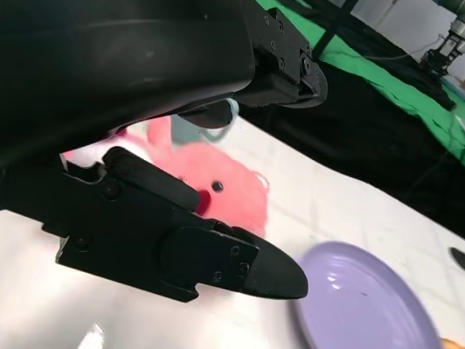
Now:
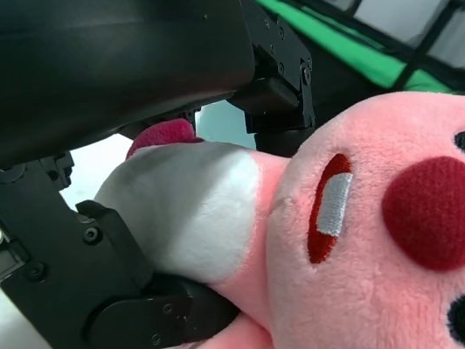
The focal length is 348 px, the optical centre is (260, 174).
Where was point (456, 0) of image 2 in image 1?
out of view
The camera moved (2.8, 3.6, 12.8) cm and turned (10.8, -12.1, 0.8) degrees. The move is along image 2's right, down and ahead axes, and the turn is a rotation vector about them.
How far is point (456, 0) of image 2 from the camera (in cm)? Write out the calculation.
In image 1: out of view, so can't triangulate
Depth by eye ≈ 57.4 cm
